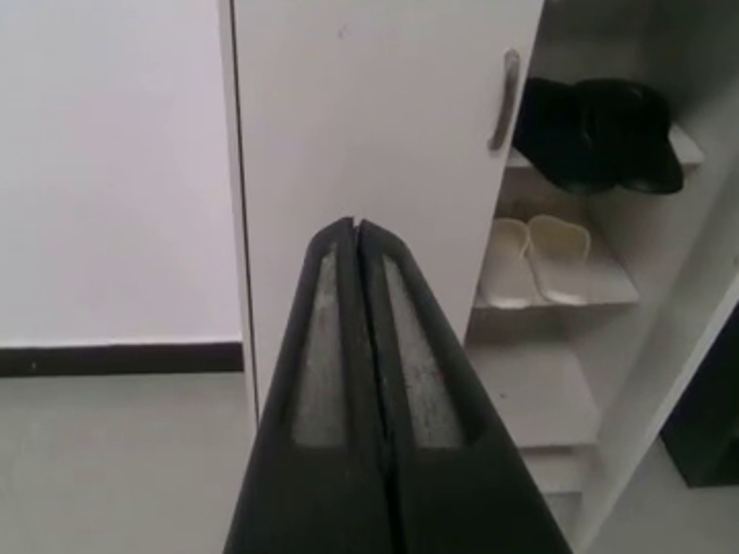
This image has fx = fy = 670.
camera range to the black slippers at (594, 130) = 67.1 cm
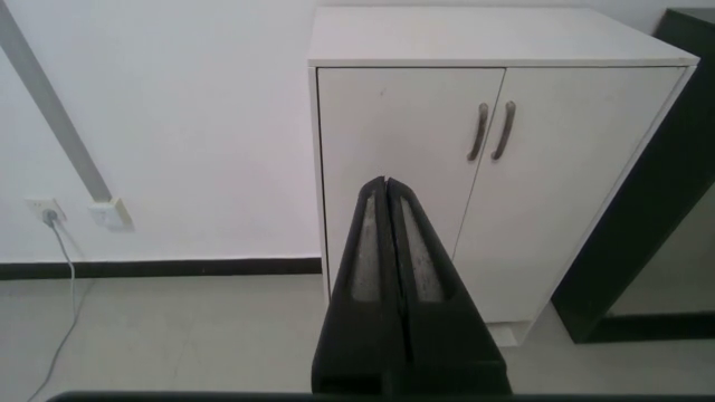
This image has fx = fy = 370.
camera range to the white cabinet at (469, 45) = 43.9 cm
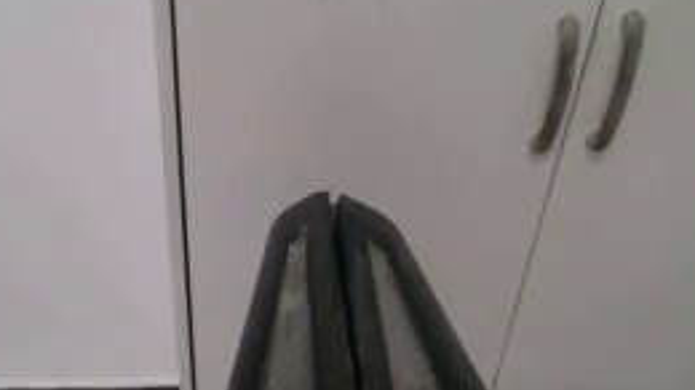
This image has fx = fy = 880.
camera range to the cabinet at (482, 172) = 51.9 cm
